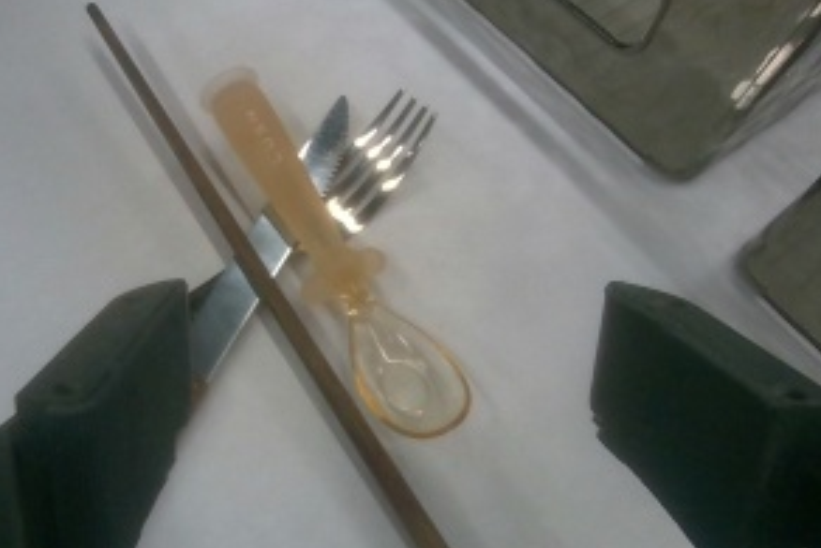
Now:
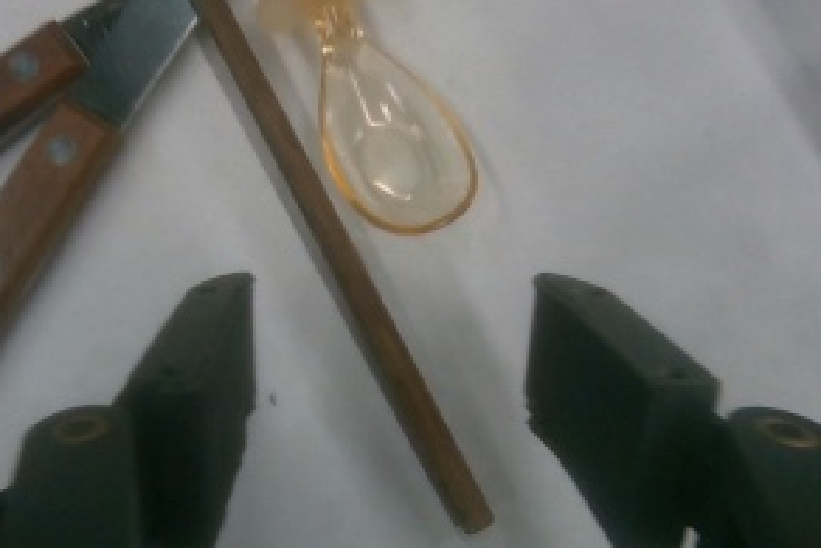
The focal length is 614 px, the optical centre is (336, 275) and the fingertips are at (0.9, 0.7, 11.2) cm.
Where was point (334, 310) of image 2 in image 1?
[376, 506]
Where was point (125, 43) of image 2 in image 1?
[208, 321]
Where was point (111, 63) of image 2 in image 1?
[199, 335]
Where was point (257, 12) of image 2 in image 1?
[300, 292]
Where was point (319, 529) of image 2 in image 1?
out of view
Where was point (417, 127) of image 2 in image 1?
[422, 360]
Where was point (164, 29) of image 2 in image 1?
[235, 309]
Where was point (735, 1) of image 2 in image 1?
[627, 253]
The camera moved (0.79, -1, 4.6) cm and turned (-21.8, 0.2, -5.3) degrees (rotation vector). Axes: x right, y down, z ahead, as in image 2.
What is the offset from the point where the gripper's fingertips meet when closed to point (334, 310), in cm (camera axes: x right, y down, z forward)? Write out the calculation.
In image 1: (376, 506)
Lens distortion: small
Corrected for the turn = (376, 506) rotated by (21.8, -0.2, 5.3) degrees = (362, 265)
Shift in y = 265 - 310 = -45 px
Pixels from centre = 265 - 275 = -10 px
Depth = (focal length * move down - pixels from centre * move ahead) / shift = (614 * (-1) - (-10) * 4.6) / (-45) = (-614 - (-46)) / (-45) = -568 / (-45) = 12.6 cm
Right of the camera = (x - centre x) * depth / focal length = (334 - 336) * 12.6 / 614 = 0.0 cm
Down from the camera = (y - centre y) * depth / focal length = (310 - 275) * 12.6 / 614 = 0.7 cm
From the fingertips = (right, down, depth) - fingertips = (0.0, 0.7, 12.6) - (0.9, 0.7, 11.2) = (-0.9, 0.0, 1.4) cm
Between the fingers? maybe
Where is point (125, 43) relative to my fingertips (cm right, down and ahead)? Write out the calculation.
In image 1: (208, 321)
Lens distortion: small
Corrected for the turn = (208, 321) rotated by (21.8, -0.2, 5.3) degrees = (207, 68)
Shift in x = 207 - 125 = 82 px
Pixels from centre = 207 - 336 = -129 px
Depth = (focal length * move right - pixels from centre * move ahead) / shift = (614 * 0.79 - (-129) * 4.6) / 82 = (485.06 - (-593.4)) / 82 = 1078.46 / 82 = 13.2 cm
Right of the camera = (x - centre x) * depth / focal length = (125 - 336) * 13.2 / 614 = -4.5 cm
Down from the camera = (y - centre y) * depth / focal length = (43 - 275) * 13.2 / 614 = -5.0 cm
From the fingertips = (right, down, depth) - fingertips = (-4.5, -5.0, 13.2) - (0.9, 0.7, 11.2) = (-5.4, -5.7, 2.0) cm
Between the fingers? no
